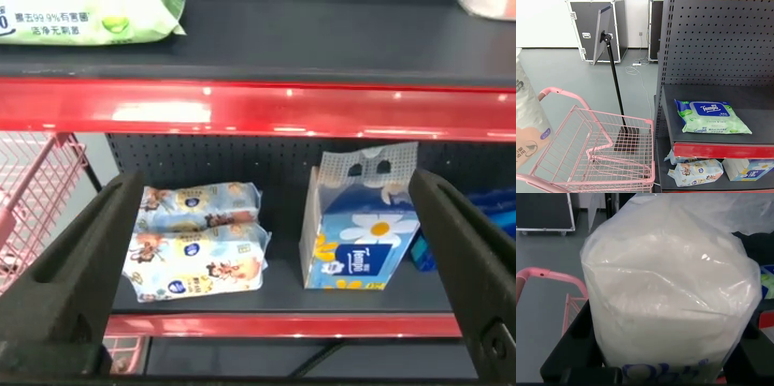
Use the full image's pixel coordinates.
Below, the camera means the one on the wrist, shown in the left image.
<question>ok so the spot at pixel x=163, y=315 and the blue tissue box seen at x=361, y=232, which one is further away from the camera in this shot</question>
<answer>Farther: the spot at pixel x=163, y=315</answer>
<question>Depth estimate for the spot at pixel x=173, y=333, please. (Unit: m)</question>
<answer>0.581 metres, roughly.</answer>
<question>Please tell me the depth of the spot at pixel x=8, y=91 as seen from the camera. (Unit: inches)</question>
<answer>I'd estimate 10.3 inches.</answer>
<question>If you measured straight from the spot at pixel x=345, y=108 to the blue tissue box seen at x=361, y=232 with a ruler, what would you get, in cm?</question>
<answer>roughly 25.9 centimetres</answer>
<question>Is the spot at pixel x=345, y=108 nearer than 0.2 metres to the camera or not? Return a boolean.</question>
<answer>false</answer>
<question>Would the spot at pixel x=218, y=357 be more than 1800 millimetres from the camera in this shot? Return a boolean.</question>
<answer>false</answer>
